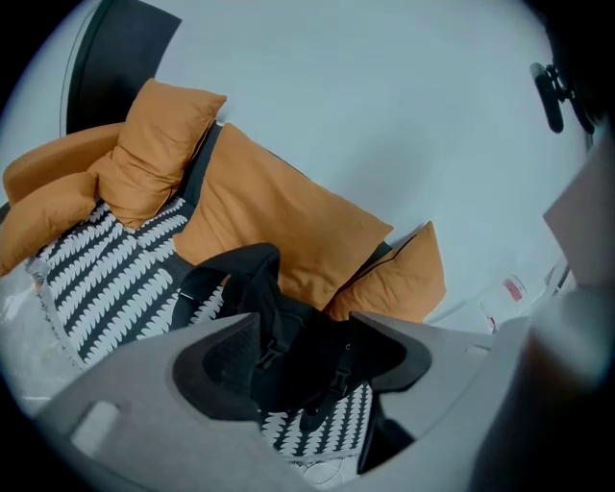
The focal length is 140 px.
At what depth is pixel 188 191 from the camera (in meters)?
0.41

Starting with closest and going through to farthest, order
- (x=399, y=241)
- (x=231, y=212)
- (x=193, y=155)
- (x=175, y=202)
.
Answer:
(x=231, y=212) → (x=193, y=155) → (x=175, y=202) → (x=399, y=241)

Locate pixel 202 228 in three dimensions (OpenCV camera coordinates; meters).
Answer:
(-0.264, -0.041, 0.315)

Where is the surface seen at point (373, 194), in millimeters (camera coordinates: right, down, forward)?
(229, -175, 465)

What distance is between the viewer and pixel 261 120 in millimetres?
375

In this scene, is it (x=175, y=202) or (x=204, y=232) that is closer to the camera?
(x=204, y=232)

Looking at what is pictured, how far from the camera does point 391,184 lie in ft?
1.42

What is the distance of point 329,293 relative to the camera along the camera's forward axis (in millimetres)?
441

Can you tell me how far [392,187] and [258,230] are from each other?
0.45 metres

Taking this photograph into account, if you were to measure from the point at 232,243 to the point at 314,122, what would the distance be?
424 mm

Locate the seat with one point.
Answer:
(105, 280)

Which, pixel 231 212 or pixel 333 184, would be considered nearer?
pixel 231 212

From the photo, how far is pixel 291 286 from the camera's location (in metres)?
0.38

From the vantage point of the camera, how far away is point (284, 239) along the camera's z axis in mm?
324

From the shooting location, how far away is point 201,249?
31.7 cm

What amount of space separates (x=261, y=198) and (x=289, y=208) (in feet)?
0.21

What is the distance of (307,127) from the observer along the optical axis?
14.82 inches

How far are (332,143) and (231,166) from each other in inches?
12.20
